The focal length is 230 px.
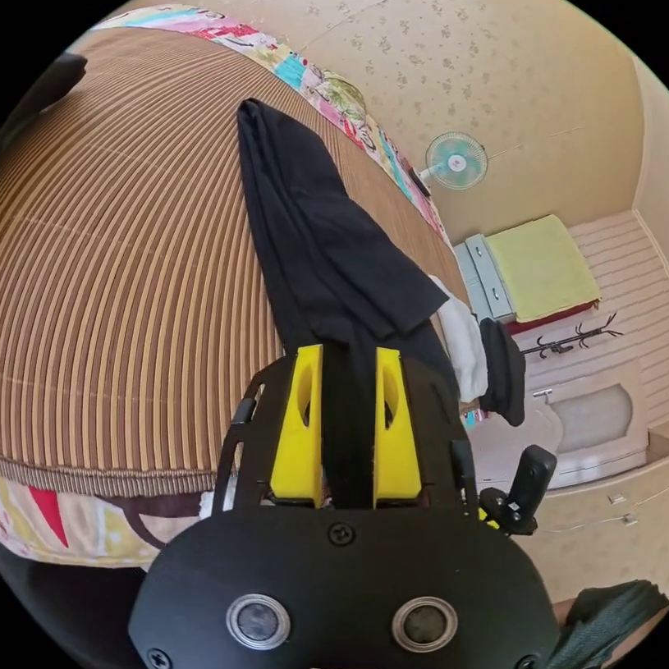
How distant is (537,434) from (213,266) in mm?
2588

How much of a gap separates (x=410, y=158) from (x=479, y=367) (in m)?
1.465

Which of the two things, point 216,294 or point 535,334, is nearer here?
point 216,294

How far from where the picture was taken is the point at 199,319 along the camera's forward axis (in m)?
0.150

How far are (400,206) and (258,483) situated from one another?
0.821 m

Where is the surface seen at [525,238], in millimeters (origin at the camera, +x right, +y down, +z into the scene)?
(1775, -962, 1632)

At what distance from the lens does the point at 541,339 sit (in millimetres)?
1631

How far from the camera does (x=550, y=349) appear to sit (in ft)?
5.076

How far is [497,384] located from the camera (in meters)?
0.679

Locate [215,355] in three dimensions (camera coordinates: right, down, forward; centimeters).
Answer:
(-8.3, 1.3, 15.1)

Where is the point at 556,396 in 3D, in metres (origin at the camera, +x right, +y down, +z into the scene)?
(2.020, 0.528, 1.453)

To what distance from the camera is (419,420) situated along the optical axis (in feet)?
0.255

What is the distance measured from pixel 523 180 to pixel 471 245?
0.792m

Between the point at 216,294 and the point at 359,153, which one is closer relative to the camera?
the point at 216,294

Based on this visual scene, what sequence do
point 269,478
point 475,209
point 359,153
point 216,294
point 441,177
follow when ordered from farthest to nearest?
point 475,209 > point 441,177 > point 359,153 > point 216,294 > point 269,478

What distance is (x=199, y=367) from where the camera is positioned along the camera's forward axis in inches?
5.49

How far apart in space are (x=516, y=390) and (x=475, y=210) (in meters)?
1.725

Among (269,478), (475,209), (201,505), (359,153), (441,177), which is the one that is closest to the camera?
(269,478)

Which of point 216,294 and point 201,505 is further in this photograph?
point 216,294

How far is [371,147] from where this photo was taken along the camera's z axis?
760 millimetres

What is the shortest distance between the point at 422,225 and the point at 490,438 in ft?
6.997

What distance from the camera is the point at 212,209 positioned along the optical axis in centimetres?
18.3

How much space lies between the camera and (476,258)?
1.849 m
